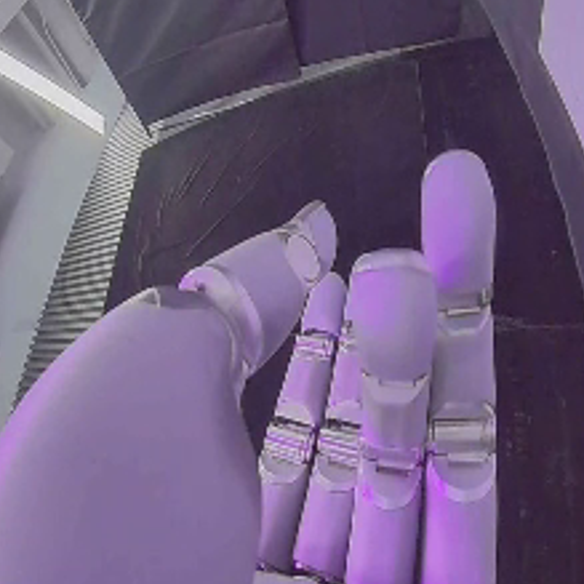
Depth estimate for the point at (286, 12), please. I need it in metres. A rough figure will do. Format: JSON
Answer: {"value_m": 1.12}
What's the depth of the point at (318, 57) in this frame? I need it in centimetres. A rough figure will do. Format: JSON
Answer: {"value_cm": 127}
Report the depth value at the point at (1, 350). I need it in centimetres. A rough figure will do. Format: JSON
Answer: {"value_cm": 145}
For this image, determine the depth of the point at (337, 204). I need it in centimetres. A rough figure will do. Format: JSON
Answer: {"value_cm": 98}
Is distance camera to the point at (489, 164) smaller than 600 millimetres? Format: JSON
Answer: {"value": false}
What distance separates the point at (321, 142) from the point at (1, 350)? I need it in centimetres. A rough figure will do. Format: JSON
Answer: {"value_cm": 171}
